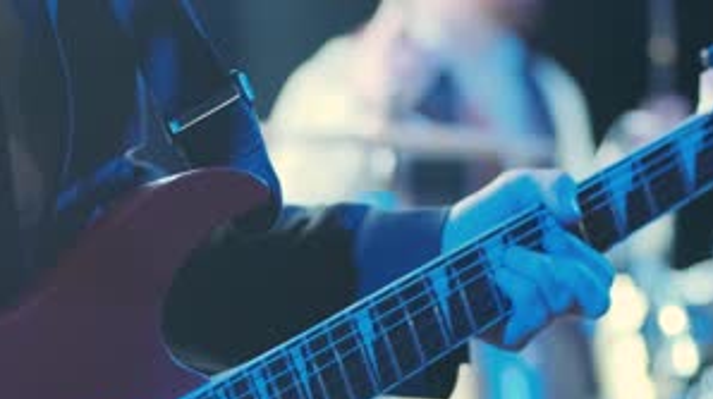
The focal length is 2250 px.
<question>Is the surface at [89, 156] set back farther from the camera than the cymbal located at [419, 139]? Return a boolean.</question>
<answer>false</answer>
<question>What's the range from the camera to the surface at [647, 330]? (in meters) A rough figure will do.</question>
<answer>approximately 3.43 m</answer>
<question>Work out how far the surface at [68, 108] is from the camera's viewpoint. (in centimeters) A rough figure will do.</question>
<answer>approximately 170 cm</answer>
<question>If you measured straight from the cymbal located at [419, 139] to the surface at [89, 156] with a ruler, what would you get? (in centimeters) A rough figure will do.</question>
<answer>approximately 101 cm</answer>
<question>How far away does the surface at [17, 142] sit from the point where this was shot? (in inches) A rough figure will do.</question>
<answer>approximately 67 in</answer>
